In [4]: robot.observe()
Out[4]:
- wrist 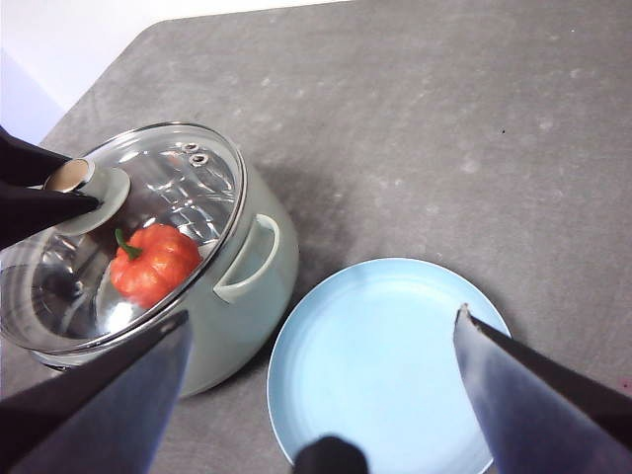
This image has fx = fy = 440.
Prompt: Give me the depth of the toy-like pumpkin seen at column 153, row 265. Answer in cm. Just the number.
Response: 38.4

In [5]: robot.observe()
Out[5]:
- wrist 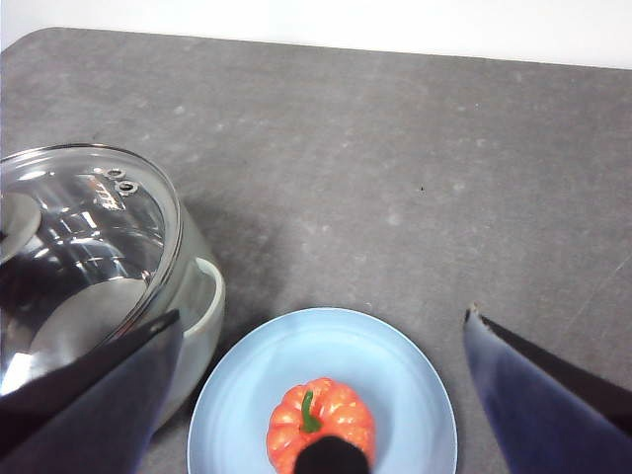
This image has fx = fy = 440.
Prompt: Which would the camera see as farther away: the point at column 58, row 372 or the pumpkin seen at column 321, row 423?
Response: pumpkin seen at column 321, row 423

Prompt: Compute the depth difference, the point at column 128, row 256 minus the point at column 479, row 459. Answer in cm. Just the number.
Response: 9.7

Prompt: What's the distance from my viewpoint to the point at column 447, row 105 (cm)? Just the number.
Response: 60.6

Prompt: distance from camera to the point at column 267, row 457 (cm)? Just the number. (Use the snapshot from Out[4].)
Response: 37.2

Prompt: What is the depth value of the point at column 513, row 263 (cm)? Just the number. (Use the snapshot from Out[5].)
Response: 43.9

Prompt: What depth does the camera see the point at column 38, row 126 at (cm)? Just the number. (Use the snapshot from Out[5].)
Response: 65.6

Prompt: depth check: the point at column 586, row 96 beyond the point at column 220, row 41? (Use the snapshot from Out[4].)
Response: no

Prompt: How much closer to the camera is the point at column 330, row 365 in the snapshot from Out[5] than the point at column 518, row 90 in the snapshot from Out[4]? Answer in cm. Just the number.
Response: 11.7

